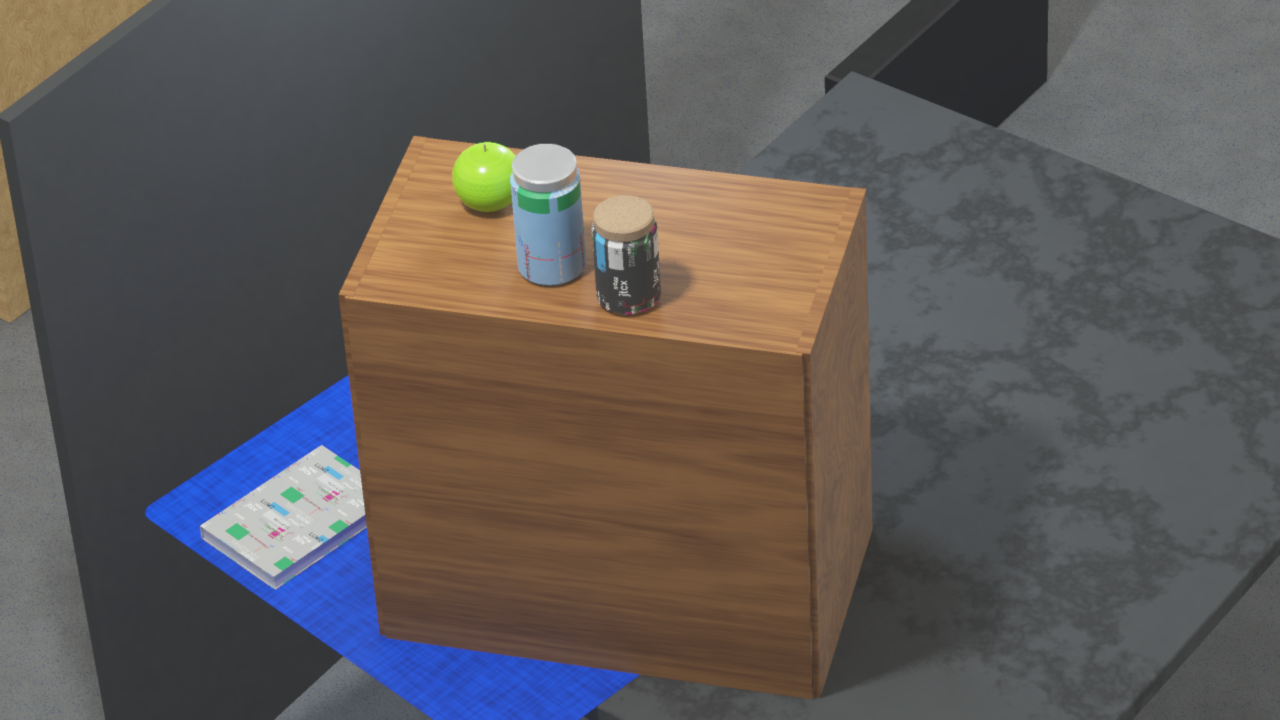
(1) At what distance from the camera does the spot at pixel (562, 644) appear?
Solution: 4.82 m
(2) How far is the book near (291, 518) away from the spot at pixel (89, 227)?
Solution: 0.41 m
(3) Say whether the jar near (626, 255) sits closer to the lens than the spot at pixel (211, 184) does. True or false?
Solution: True
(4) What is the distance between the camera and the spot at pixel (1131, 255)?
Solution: 5.34 m
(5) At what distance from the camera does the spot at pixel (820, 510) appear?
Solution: 4.64 m
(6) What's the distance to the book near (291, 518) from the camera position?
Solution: 5.02 m
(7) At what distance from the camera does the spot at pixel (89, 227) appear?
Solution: 5.03 m
